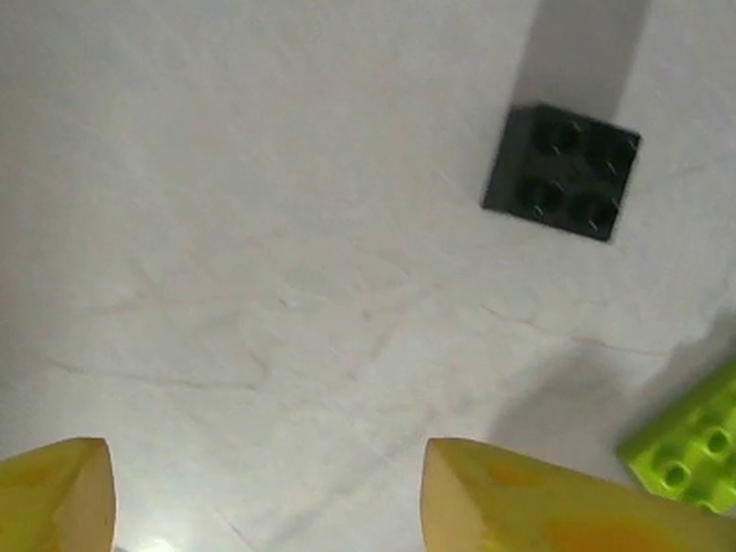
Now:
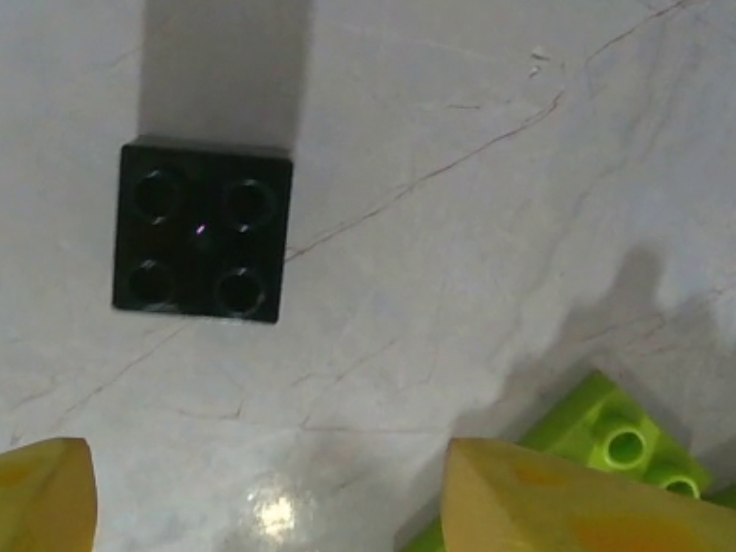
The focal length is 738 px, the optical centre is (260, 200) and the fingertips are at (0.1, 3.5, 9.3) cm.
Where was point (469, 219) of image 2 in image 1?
[708, 206]
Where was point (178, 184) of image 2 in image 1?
[581, 133]
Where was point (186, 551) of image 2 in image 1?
[469, 424]
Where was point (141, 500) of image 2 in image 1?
[446, 377]
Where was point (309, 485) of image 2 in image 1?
[566, 384]
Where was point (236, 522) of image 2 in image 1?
[510, 406]
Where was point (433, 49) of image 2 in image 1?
[706, 86]
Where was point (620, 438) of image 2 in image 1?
out of view
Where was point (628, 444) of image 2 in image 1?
out of view
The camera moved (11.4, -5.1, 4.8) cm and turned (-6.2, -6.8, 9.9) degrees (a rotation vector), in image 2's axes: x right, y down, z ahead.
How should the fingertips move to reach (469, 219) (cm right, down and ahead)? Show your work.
In image 1: (708, 206)
Lens distortion: small
Without the rotation = (708, 206) rotated by (6.2, 6.8, -9.9) degrees = (830, 30)
Disparity in x = 830 − 469 = 361 px
Pixels from centre = 830 − 260 = 570 px
Depth = (focal length × move right − pixels from centre × move ahead) ÷ disparity = (738 × 11.4 − 570 × 4.8) ÷ 361 = (8413.2 − 2736) ÷ 361 = 5677.2 ÷ 361 = 15.7 cm
Right of the camera = (x − centre x) × depth ÷ focal length = (469 − 260) × 15.7 ÷ 738 = 4.4 cm
Down from the camera = (y − centre y) × depth ÷ focal length = (219 − 200) × 15.7 ÷ 738 = 0.4 cm
From the fingertips = (right, down, depth) − fingertips = (4.4, 0.4, 15.7) − (0.1, 3.5, 9.3) = (4.3, -3.1, 6.4) cm
Between the fingers? no
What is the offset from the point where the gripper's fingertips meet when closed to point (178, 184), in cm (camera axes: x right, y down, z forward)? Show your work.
In image 1: (581, 133)
Lens distortion: small
Without the rotation = (581, 133) rotated by (6.2, 6.8, -9.9) degrees = (674, -22)
Disparity in x = 674 − 178 = 496 px
Pixels from centre = 674 − 260 = 414 px
Depth = (focal length × move right − pixels from centre × move ahead) ÷ disparity = (738 × 11.4 − 414 × 4.8) ÷ 496 = (8413.2 − 1987.2) ÷ 496 = 6426 ÷ 496 = 13.0 cm
Right of the camera = (x − centre x) × depth ÷ focal length = (178 − 260) × 13.0 ÷ 738 = -1.4 cm
Down from the camera = (y − centre y) × depth ÷ focal length = (184 − 200) × 13.0 ÷ 738 = -0.3 cm
From the fingertips = (right, down, depth) − fingertips = (-1.4, -0.3, 13.0) − (0.1, 3.5, 9.3) = (-1.5, -3.8, 3.7) cm
Between the fingers? no
